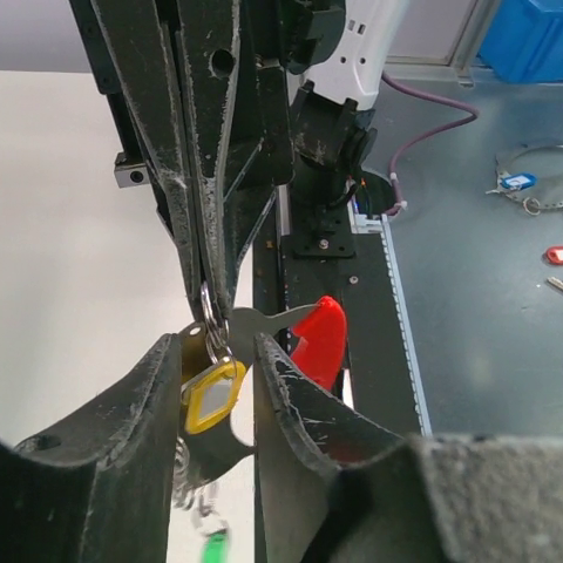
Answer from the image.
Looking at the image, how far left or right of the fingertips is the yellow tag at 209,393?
2mm left

